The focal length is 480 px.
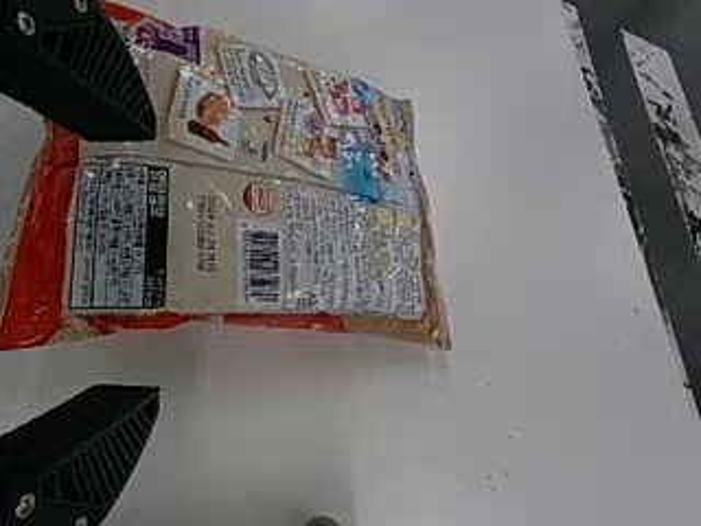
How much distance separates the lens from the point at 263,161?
0.224m

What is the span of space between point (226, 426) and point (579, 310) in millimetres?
283

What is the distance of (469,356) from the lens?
31.0 cm

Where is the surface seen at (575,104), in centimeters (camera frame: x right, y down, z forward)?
(22.2, -15.8, 47.9)

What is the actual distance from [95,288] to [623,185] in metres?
2.155

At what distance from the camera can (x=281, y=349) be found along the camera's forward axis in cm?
25.2

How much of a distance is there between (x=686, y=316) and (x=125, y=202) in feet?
7.011

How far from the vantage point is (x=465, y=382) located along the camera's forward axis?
0.302m

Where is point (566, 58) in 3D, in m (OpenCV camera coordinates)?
(0.225, -0.214, 0.502)

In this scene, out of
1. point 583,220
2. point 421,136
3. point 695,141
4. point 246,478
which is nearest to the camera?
point 246,478

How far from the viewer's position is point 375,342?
0.280 metres

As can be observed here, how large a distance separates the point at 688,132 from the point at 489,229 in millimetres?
2644

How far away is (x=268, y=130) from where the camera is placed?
0.230 m

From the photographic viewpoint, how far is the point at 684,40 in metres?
2.794

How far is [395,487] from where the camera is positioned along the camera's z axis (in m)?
0.256

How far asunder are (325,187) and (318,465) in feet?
0.463

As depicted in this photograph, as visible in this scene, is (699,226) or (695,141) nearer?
(699,226)

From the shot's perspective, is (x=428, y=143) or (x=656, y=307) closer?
(x=428, y=143)

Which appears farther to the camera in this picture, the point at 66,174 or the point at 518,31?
the point at 518,31

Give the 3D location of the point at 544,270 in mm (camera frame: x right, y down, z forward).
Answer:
(149, 6, 373)

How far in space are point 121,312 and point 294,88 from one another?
143 mm

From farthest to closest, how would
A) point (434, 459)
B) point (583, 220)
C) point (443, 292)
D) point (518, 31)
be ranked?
point (518, 31) → point (583, 220) → point (443, 292) → point (434, 459)

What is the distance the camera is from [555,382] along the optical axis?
0.337 meters
